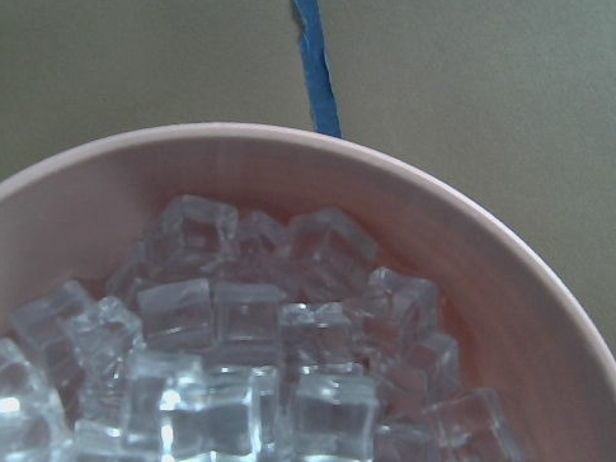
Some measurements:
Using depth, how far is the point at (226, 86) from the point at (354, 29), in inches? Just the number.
2.2
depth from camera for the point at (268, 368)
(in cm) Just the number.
17.8
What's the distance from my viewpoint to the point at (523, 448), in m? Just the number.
0.179
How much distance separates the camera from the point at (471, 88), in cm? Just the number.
23.7
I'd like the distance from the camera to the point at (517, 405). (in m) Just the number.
0.180
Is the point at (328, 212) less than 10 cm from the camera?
No
